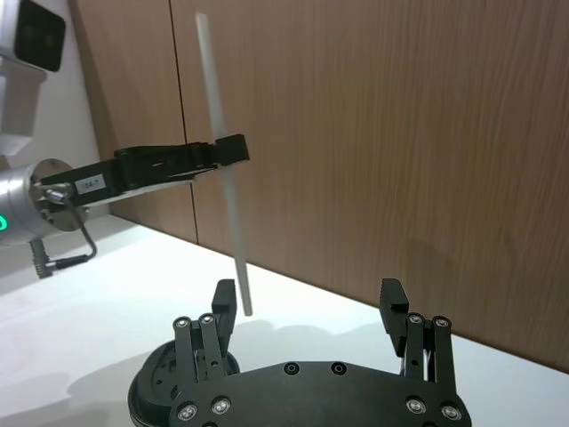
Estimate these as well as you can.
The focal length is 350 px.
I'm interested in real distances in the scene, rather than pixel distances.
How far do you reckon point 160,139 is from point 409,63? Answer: Somewhere around 0.536 m.
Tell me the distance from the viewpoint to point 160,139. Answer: Roughly 0.745 m.
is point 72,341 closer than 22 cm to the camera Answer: no
